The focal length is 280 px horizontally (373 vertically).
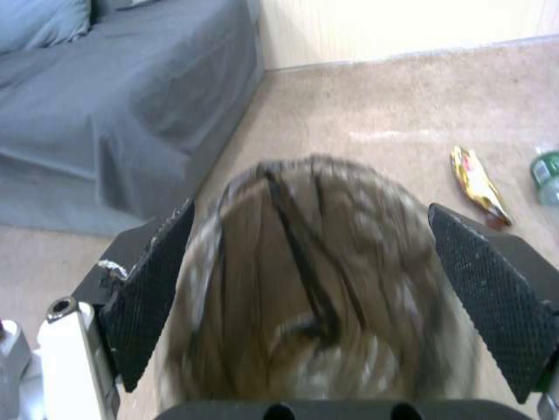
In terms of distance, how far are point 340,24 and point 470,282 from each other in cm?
115.1

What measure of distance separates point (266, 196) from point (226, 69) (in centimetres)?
62.8

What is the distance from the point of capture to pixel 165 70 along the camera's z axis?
2.059 feet

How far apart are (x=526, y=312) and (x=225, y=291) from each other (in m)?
0.283

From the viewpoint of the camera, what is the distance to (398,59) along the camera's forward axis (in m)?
1.058

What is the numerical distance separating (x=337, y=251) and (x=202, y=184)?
0.590 m

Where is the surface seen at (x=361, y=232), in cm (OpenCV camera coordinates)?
(9.1, 1.5, 31.5)

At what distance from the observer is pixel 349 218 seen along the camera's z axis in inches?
12.47

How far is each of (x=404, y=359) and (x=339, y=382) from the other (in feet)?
0.404

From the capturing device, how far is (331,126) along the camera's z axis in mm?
885

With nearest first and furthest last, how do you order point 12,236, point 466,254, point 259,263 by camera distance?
point 466,254 < point 259,263 < point 12,236

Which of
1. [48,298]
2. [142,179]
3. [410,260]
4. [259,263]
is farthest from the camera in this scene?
[48,298]

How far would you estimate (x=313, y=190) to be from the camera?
0.318 m

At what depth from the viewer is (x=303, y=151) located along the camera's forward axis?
84.1 centimetres

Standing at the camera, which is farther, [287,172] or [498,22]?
[498,22]

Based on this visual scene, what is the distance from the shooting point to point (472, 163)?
625mm

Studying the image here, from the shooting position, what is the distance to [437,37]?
1.011m

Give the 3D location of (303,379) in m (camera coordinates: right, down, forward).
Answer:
(0.037, 0.193, 0.443)

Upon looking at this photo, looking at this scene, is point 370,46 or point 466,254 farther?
point 370,46

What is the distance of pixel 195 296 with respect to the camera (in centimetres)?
27.7

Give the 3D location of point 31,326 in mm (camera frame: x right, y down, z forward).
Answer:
(-581, 198, 658)

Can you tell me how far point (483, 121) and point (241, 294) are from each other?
0.742m

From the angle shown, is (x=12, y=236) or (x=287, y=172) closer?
(x=287, y=172)
